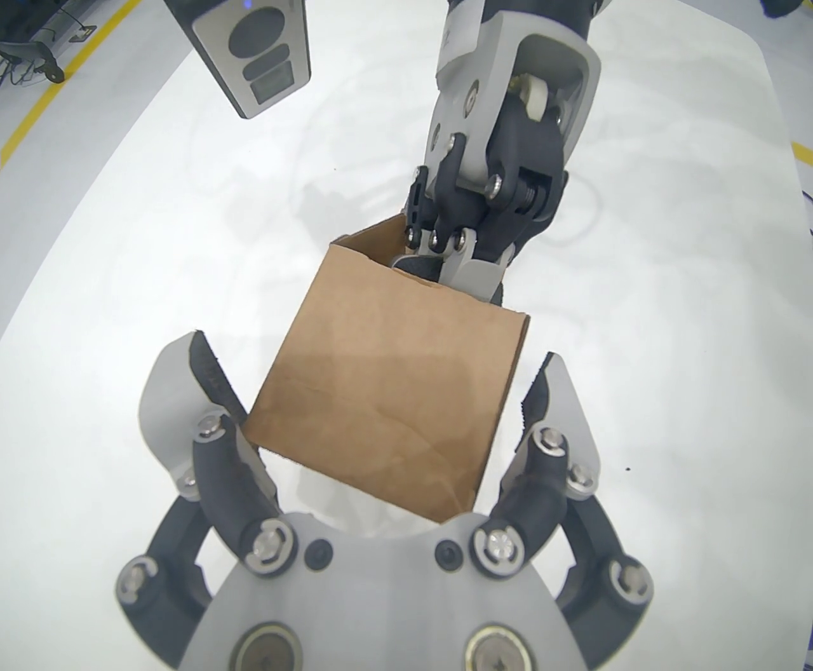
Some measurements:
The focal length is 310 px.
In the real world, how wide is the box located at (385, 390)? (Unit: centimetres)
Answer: 7.7 cm
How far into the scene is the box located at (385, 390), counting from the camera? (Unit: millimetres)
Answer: 99 mm
